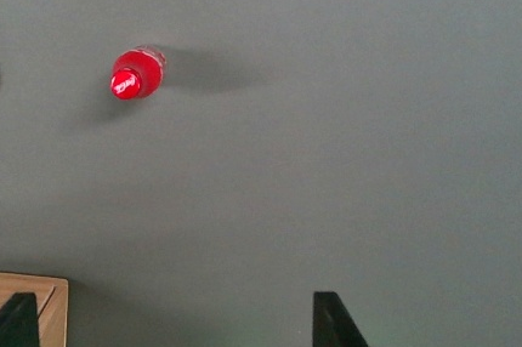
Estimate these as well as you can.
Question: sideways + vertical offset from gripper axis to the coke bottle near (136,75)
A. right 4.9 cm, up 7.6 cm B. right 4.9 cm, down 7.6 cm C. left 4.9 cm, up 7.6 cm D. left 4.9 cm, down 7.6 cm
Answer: C

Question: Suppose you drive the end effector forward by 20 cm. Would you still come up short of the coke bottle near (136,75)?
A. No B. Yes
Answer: B

